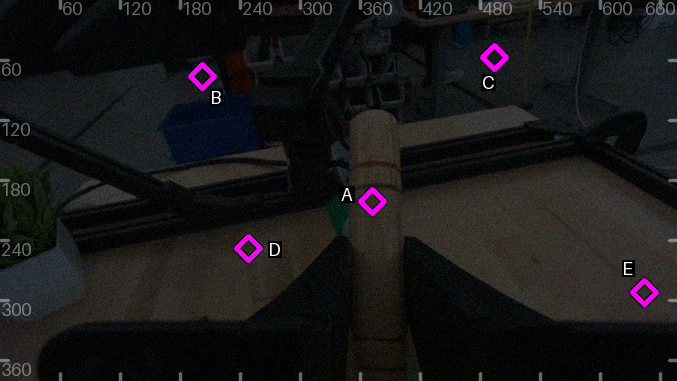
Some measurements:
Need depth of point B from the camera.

245.5 cm

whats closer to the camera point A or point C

Point A

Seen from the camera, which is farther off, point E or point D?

Point D

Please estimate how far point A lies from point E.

31.4 cm

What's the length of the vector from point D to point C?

402.9 cm

